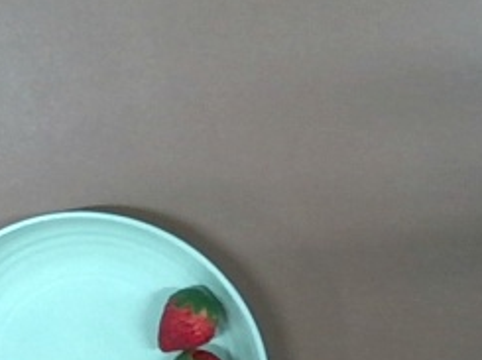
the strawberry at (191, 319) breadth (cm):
3
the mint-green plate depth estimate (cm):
43
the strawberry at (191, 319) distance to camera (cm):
40
